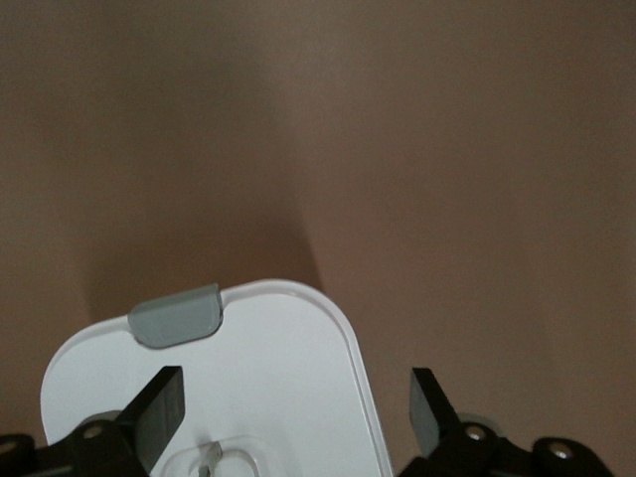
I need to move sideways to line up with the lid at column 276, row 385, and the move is 21 millimeters to the left.
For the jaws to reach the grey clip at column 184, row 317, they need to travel 84 millimeters to the left, 2 millimeters up and 100 millimeters forward.
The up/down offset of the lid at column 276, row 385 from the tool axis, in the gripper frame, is 47 millimeters down.
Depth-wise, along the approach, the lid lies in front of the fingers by 103 millimeters.
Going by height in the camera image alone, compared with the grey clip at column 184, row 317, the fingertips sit lower.
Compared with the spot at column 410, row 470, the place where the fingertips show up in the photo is higher.
